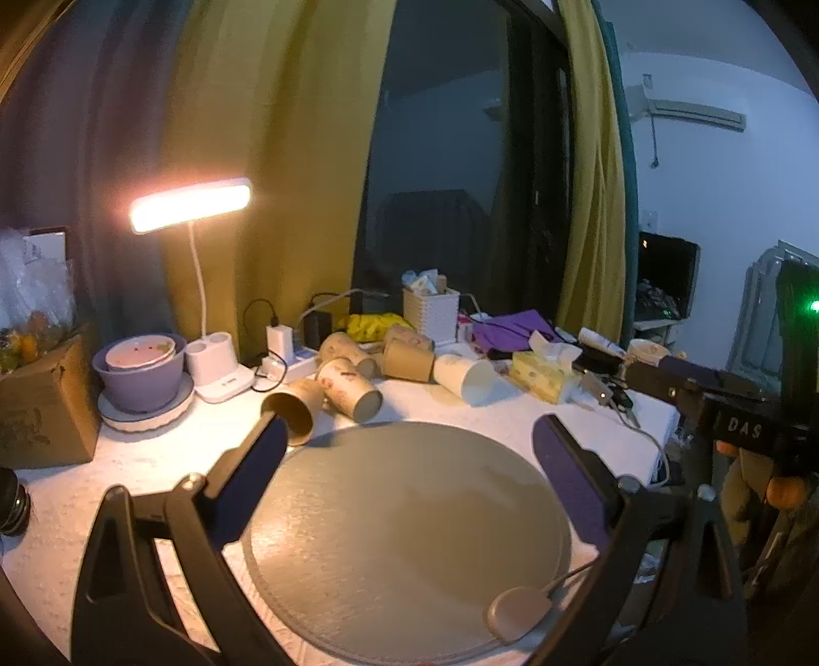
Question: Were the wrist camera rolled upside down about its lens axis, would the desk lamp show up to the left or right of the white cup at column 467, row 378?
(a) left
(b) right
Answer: (b) right

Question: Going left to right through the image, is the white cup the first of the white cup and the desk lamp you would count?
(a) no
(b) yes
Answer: (a) no

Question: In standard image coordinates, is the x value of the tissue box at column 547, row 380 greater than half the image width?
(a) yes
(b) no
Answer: (a) yes

